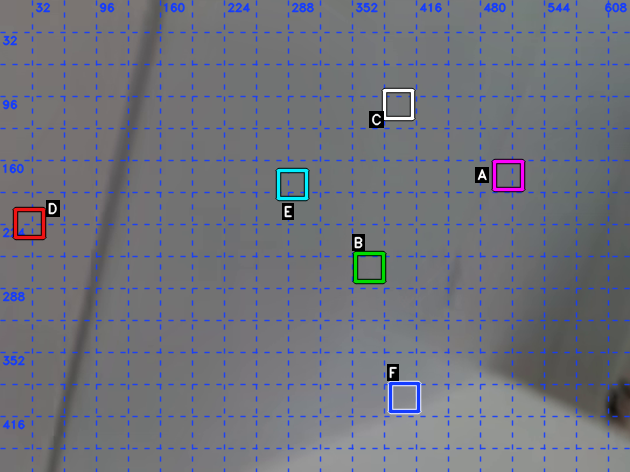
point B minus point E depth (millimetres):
108
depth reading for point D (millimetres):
285
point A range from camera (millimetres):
667
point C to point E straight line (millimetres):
114
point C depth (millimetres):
488
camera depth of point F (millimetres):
651
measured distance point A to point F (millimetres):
228
